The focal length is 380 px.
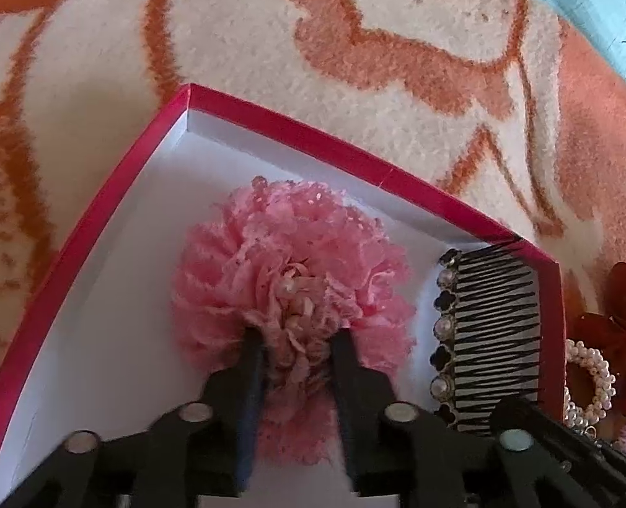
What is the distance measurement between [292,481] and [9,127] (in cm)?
20.1

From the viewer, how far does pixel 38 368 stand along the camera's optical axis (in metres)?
0.096

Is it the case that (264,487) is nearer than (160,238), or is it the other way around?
(264,487)

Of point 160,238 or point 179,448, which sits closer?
point 179,448

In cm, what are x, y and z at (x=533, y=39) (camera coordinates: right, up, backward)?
(22.4, 21.0, -29.0)

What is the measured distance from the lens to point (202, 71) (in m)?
0.188

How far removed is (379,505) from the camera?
12.5cm

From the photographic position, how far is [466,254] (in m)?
0.180

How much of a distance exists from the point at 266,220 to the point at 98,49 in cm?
15.8

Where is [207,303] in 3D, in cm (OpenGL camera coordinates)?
(-3.2, -1.5, -11.2)

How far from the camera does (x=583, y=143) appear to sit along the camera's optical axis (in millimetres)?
300

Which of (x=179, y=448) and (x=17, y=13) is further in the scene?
(x=17, y=13)

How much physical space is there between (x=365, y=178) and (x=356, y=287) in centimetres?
6.8

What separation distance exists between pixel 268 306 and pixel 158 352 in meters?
0.047

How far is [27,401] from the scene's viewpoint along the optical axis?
91mm

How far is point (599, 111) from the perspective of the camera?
1.055 feet

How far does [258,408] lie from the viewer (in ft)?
0.285
